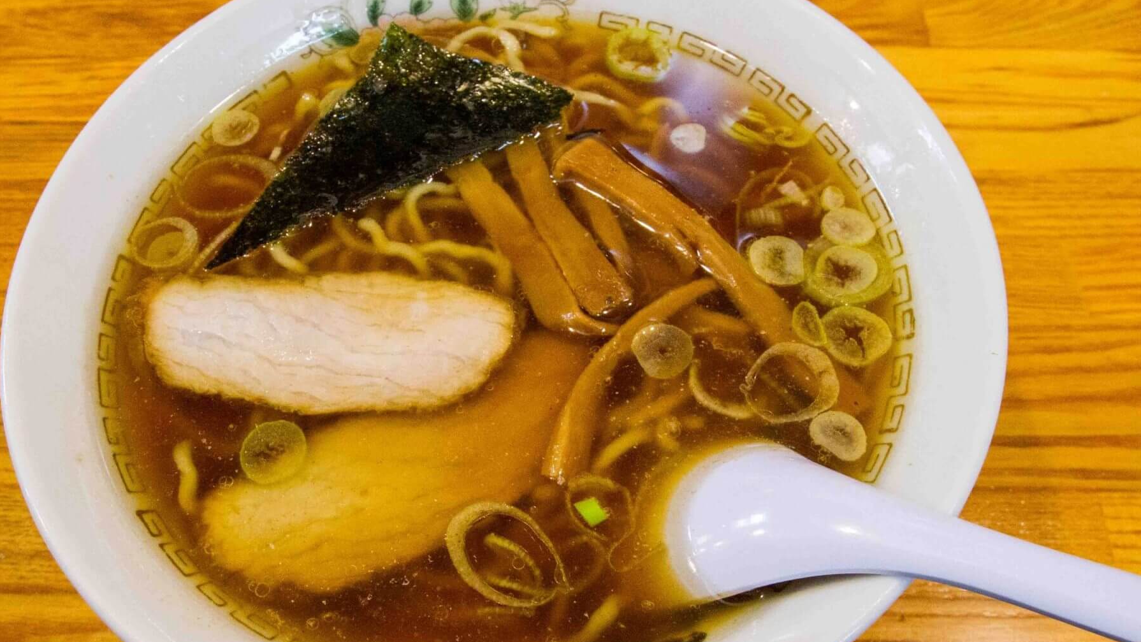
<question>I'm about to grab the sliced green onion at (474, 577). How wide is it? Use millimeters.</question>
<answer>25mm.</answer>
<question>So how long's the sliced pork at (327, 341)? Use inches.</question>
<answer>3.2in.</answer>
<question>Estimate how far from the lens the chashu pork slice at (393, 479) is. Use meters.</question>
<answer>0.191m.</answer>
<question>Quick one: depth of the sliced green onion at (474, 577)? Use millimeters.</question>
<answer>182mm.</answer>
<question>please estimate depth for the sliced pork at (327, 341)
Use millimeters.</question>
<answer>207mm.</answer>
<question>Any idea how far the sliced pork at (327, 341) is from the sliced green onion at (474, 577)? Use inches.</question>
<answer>2.5in.</answer>
